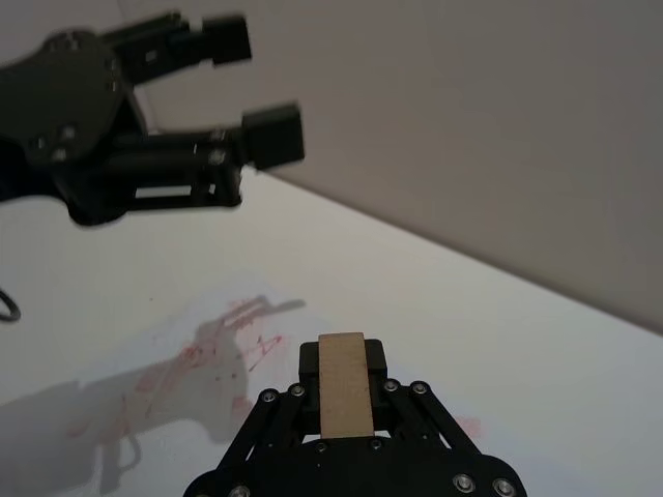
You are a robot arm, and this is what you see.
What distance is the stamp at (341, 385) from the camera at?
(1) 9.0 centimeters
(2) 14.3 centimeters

2

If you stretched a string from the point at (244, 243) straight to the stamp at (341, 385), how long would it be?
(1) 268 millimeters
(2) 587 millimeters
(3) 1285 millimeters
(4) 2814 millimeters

1

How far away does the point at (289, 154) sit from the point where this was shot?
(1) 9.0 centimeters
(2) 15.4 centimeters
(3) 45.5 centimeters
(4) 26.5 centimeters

2

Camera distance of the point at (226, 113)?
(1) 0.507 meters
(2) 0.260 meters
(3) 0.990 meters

1

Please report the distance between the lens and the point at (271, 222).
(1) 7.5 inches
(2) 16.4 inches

2

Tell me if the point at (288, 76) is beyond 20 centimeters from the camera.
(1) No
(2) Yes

2

